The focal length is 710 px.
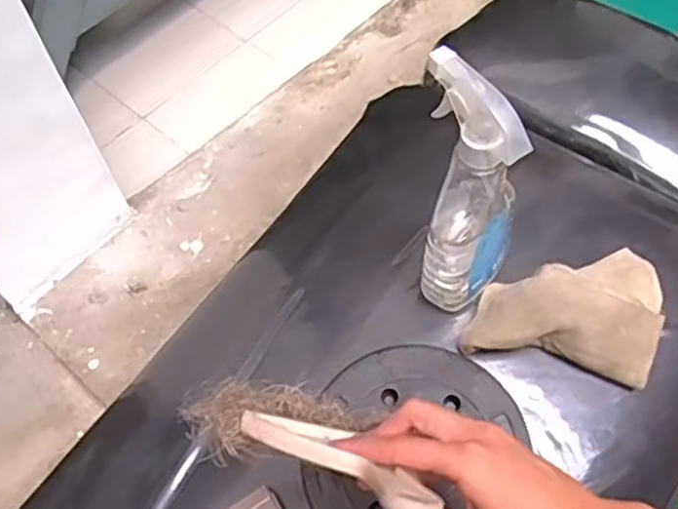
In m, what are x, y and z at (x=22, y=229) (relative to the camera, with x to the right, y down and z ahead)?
(-0.536, -0.042, 1.212)

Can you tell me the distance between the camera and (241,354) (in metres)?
0.629

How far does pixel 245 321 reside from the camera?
64.0 centimetres

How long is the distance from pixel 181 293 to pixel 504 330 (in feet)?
2.801

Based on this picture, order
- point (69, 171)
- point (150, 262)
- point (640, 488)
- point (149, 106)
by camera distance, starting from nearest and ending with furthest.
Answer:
1. point (640, 488)
2. point (69, 171)
3. point (150, 262)
4. point (149, 106)

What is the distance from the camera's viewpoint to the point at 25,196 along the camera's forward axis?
117.8 cm

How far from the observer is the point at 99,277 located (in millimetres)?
1335

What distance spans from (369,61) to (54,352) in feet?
2.976

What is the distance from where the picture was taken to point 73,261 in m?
1.355

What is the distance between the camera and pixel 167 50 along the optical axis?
199.0cm

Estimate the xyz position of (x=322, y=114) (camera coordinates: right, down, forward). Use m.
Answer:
(-0.035, -0.302, 1.531)

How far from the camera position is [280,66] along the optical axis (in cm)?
198.4

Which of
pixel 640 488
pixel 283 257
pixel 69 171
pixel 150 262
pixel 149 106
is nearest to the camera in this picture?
pixel 640 488

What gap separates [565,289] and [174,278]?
2.966 feet

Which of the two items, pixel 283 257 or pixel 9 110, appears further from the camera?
pixel 9 110

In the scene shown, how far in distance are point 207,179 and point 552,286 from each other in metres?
0.991

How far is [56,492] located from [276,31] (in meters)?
1.658

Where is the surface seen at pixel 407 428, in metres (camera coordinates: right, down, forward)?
(0.037, 0.094, 0.381)

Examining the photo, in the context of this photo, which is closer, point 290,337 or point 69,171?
point 290,337

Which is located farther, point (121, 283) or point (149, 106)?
point (149, 106)

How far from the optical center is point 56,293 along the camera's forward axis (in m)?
1.322

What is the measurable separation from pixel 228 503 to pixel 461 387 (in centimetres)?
20.8

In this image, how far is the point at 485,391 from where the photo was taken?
21.85 inches
